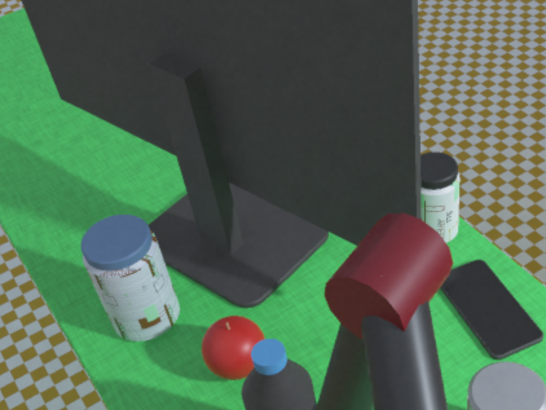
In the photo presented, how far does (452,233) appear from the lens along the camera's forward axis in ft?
3.325

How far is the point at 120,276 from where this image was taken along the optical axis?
35.31 inches

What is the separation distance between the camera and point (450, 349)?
0.904 m

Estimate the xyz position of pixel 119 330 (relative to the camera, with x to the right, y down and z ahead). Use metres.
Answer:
(-0.181, 0.149, 0.972)

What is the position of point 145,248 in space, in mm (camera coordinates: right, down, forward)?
(-139, 49, 903)

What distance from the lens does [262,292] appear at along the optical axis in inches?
39.22

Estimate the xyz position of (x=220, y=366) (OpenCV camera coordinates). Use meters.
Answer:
(-0.057, 0.176, 0.881)

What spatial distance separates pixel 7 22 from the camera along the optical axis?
1605mm

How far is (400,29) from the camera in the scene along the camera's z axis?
25.76 inches

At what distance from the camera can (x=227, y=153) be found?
95.6 cm

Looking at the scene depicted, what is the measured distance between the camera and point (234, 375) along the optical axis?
887 mm

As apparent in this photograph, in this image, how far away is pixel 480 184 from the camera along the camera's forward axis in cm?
228.3
